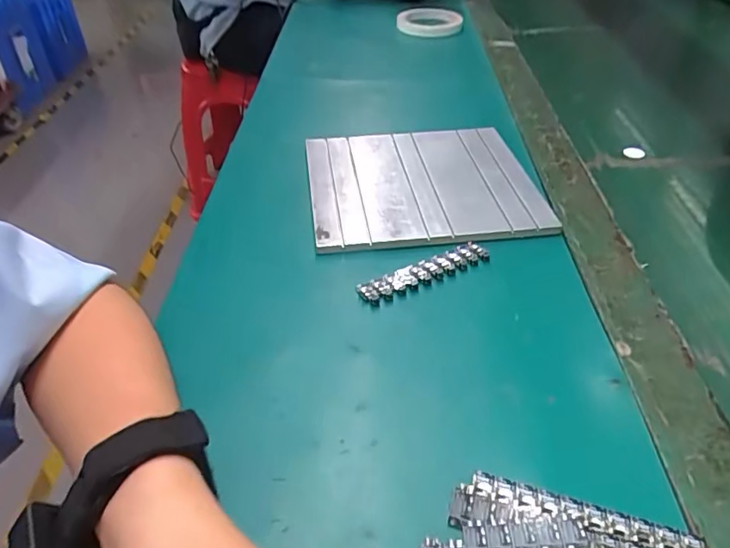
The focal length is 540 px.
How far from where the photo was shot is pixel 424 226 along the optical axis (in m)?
0.440

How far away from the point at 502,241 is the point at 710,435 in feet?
0.645

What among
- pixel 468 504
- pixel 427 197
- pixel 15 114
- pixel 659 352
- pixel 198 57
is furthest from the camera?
pixel 15 114

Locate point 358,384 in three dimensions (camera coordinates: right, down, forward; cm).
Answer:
(-0.4, 6.7, 33.1)

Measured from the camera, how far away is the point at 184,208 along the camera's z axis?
174.3cm

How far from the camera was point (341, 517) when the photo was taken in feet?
0.883

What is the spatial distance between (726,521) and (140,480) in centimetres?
27.1

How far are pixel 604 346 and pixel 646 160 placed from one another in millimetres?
291

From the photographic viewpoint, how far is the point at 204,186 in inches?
63.89

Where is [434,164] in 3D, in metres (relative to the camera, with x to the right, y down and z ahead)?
(0.064, -0.102, 0.503)

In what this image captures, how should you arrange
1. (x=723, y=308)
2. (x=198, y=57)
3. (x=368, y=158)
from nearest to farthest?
(x=723, y=308), (x=368, y=158), (x=198, y=57)

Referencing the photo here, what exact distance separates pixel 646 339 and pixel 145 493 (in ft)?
1.016

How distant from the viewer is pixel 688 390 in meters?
0.322

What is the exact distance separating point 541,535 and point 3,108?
2.475m

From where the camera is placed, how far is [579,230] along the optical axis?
1.446 feet

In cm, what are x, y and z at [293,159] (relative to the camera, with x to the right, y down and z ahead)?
(-6.9, -11.0, 52.4)

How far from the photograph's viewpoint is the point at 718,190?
539mm

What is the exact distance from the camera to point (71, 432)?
0.843 ft

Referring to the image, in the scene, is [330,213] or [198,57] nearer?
[330,213]

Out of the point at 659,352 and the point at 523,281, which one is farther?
the point at 523,281

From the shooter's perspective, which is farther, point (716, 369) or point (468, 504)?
point (716, 369)

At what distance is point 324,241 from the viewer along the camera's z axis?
1.398 ft

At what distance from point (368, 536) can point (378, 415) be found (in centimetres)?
7.0
